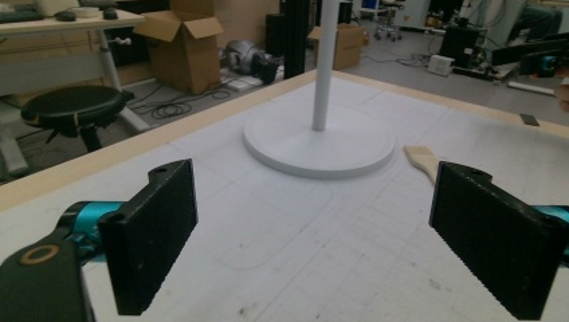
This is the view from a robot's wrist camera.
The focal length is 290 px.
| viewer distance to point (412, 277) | 22.9 centimetres. |
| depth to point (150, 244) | 7.2 centimetres. |
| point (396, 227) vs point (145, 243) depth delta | 20.3 centimetres. |
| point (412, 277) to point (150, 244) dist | 21.8 centimetres. |
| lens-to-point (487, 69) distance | 268.1 centimetres. |
